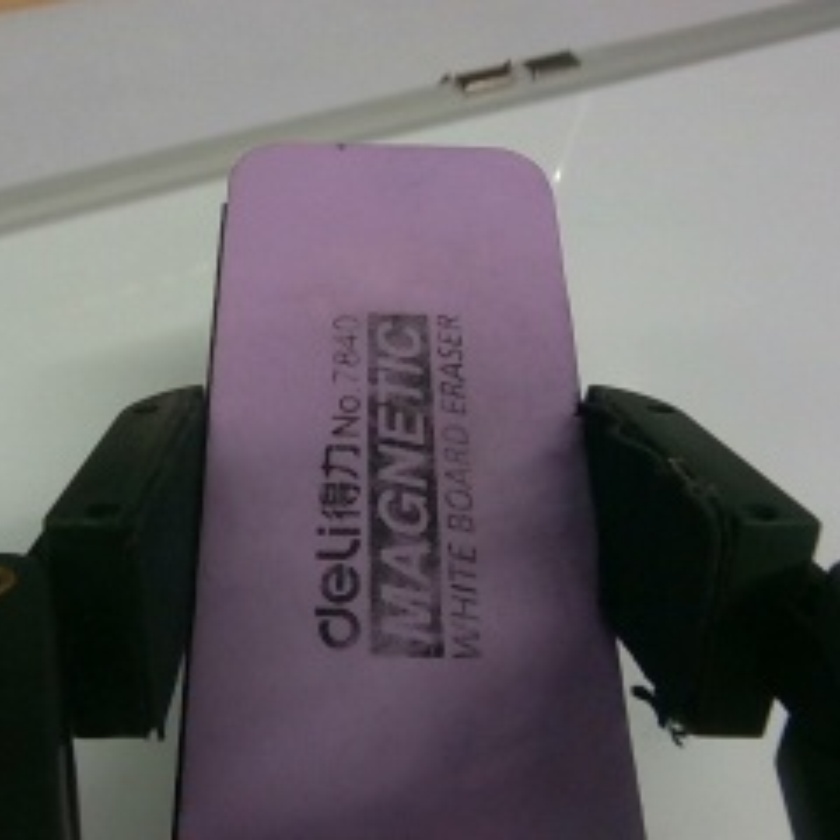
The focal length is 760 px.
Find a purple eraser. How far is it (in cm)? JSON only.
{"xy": [407, 708], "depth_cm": 7.7}
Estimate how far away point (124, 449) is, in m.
0.08
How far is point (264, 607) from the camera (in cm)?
8.1
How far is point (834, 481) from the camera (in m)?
0.18
